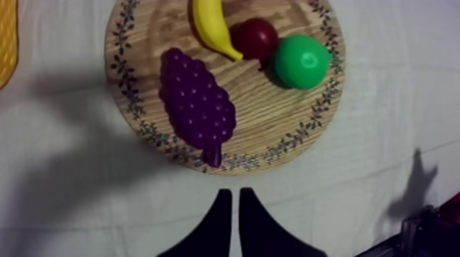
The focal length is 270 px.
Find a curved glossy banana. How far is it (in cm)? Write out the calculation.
Position in the image: (212, 28)
Endpoints: (200, 36), (227, 26)
Size in pixels = sqrt((227 - 200)**2 + (36 - 26)**2) = 29 px
Real size ~ 3.5 cm
Distance from the camera = focal length * real size / size in pixels = 270 * 3.5 / 29 = 32.6 cm
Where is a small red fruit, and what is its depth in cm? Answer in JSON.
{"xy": [255, 37], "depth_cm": 29.3}
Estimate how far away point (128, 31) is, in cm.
29.8
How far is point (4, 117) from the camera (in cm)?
26.7
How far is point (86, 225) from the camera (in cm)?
30.5
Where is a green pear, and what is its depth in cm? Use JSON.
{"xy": [302, 62], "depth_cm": 29.7}
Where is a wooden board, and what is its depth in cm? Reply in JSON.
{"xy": [274, 119], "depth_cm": 34.9}
